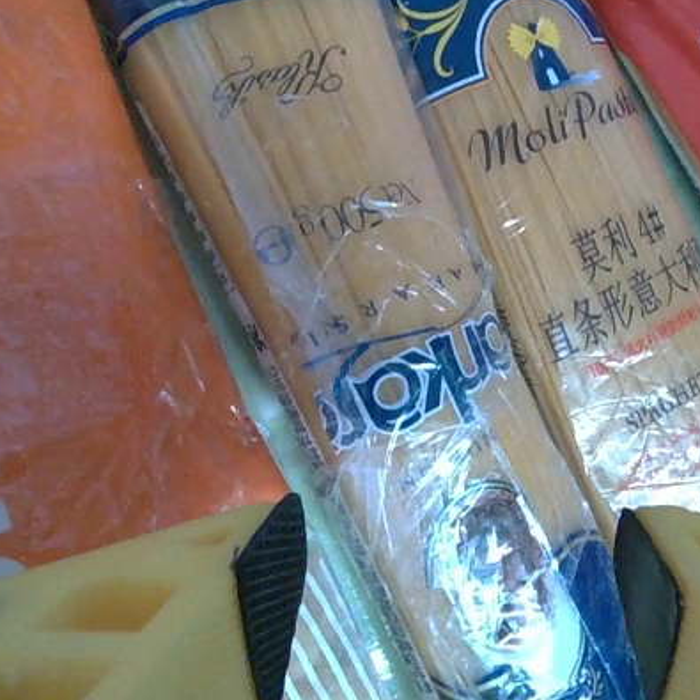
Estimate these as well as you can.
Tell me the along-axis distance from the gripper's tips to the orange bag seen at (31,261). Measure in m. 0.038 metres
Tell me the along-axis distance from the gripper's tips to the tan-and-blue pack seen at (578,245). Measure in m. 0.116 metres
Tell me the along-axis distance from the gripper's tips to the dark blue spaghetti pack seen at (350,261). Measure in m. 0.079 metres
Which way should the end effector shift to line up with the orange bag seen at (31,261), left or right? left
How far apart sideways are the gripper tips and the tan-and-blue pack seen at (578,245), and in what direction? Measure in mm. 33 millimetres right
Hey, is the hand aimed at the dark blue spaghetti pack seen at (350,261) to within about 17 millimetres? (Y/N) N
